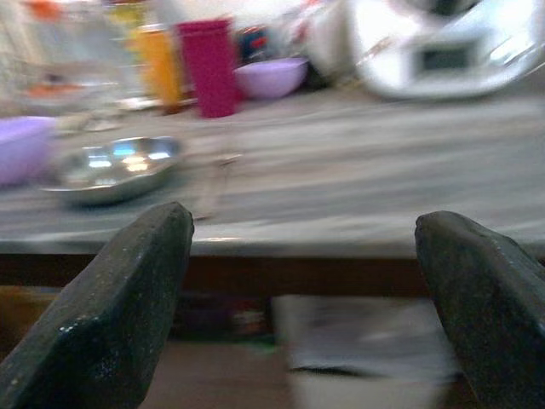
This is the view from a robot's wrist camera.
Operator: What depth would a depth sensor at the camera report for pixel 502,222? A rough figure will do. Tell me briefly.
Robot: Around 251 mm.
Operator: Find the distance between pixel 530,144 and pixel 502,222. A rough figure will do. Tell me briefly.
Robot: Approximately 170 mm.
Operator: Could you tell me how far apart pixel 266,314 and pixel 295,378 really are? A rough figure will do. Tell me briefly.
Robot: Straight line: 216 mm.
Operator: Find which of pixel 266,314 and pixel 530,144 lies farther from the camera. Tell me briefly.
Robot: Probably pixel 266,314.
